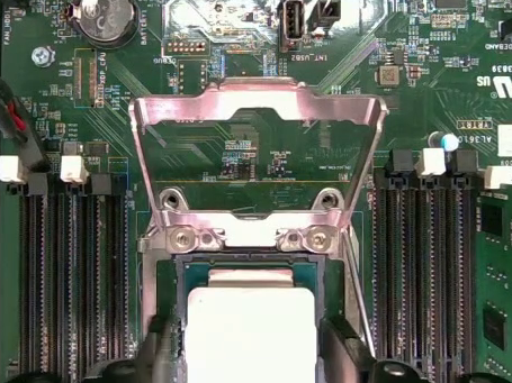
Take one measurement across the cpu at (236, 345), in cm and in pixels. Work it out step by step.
Physical span ≈ 4.4 cm
Endpoints: (183, 345), (316, 345)
Span in the image = 316 - 183 = 133 px
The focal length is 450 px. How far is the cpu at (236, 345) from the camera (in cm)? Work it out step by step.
Depth = focal length * physical span / span in the image = 450 * 4.4 / 133 = 14.9 cm
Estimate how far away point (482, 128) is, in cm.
15.7
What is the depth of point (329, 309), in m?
0.154
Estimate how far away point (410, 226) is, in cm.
15.3
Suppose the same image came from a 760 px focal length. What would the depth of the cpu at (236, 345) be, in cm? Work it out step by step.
Depth = focal length * physical span / span in the image = 760 * 4.4 / 133 = 25.1 cm
